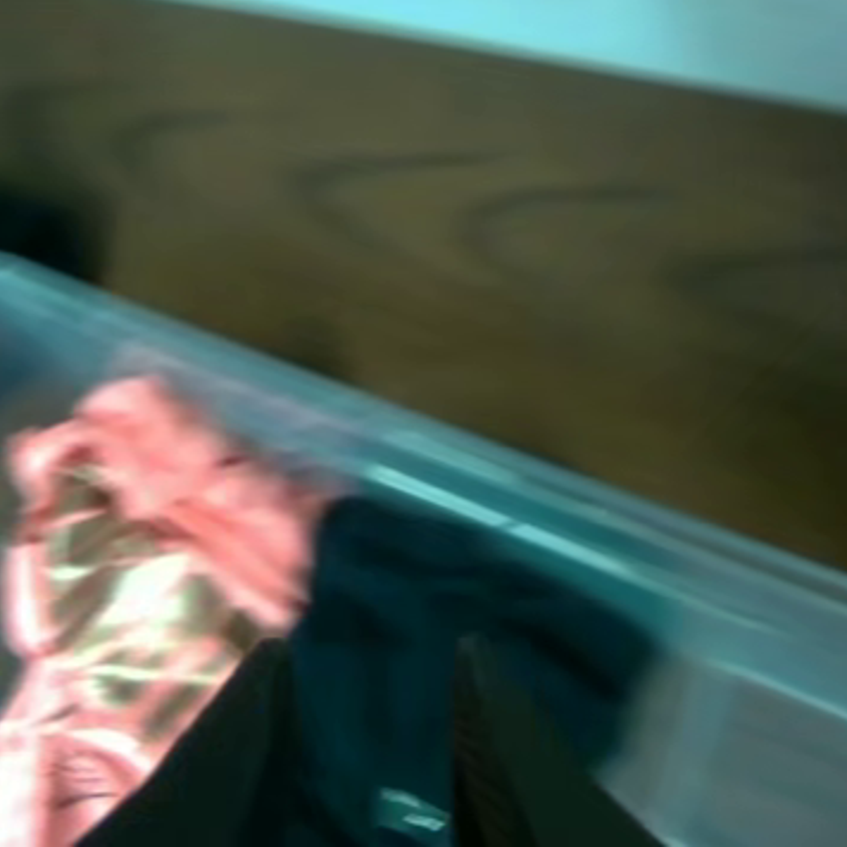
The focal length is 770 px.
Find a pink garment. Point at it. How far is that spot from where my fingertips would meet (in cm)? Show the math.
Where the fingertips would meet: pixel (369, 699), depth ≈ 9.5 cm
Pink garment: pixel (158, 553), depth ≈ 28.0 cm
Forward = object depth - fingertip depth = 28.0 - 9.5 = 18.5 cm
Right of the fingertips ≈ -7.7 cm
Down from the fingertips ≈ 1.5 cm
Distance = √(forward² + right² + down²) = √(18.5² + (-7.7)² + 1.5²) = 20.1 cm
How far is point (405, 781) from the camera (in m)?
0.26
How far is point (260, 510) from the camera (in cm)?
28.6
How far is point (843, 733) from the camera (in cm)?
28.6
